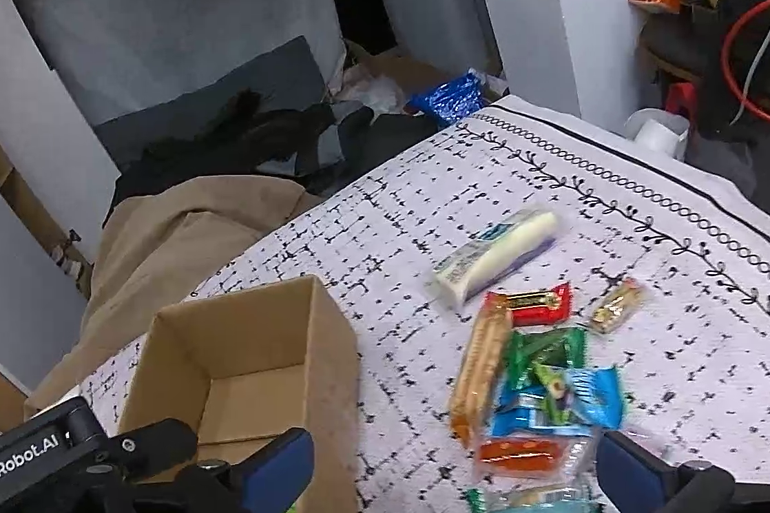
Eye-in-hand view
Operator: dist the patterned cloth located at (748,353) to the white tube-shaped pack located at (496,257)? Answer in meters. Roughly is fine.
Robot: 0.21
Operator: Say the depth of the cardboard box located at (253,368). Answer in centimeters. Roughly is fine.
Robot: 43
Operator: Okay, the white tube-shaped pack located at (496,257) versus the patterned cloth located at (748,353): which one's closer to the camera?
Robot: patterned cloth
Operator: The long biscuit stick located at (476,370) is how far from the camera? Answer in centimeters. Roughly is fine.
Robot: 34
